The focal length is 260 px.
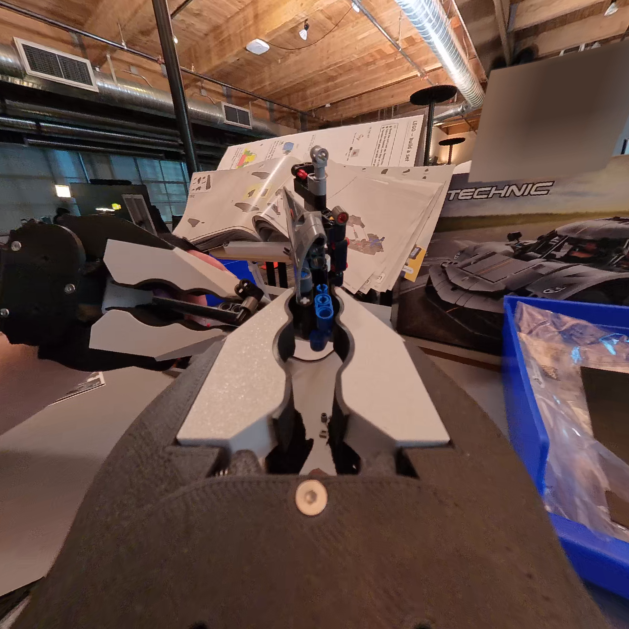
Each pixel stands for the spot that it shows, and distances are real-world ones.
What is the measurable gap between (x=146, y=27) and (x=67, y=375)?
5422mm

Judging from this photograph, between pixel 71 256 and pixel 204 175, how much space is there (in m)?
0.51

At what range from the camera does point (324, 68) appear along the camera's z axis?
13.962 feet

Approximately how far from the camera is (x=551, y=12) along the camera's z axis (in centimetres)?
349.5

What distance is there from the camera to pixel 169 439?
63 millimetres

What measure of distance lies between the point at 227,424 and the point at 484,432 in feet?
0.21

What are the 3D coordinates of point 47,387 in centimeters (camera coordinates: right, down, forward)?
(-23.5, 6.4, 23.3)

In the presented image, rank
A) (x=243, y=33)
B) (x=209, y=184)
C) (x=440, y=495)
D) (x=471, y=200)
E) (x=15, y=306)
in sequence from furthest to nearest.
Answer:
(x=243, y=33)
(x=209, y=184)
(x=471, y=200)
(x=15, y=306)
(x=440, y=495)

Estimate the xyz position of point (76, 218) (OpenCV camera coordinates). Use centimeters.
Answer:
(-14.2, -5.7, 15.8)

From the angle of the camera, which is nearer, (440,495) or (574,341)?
(440,495)

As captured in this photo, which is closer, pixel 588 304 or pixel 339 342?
pixel 339 342

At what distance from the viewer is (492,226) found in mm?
372

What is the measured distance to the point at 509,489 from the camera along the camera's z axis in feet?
0.18

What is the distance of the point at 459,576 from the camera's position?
4.1 cm

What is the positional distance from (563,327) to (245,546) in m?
0.43

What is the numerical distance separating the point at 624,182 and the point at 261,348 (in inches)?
17.49

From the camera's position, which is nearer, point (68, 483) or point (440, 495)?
point (440, 495)

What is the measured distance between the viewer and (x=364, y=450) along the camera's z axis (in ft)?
0.23

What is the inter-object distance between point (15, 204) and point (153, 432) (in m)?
7.43

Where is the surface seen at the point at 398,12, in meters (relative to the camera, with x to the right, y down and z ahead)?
(1.097, -3.925, 3.432)

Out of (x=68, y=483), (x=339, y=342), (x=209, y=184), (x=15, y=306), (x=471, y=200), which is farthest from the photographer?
(x=209, y=184)

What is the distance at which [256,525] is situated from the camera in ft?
0.15

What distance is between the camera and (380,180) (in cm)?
42.7
